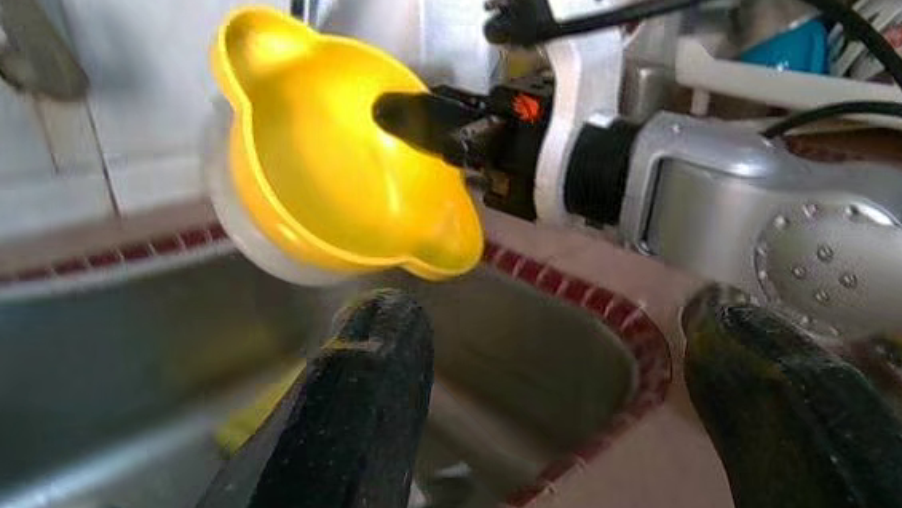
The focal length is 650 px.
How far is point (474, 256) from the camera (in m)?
0.33
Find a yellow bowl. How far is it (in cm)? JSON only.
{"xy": [345, 197], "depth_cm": 33.3}
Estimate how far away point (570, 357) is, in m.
0.42
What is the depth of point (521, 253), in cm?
44.5
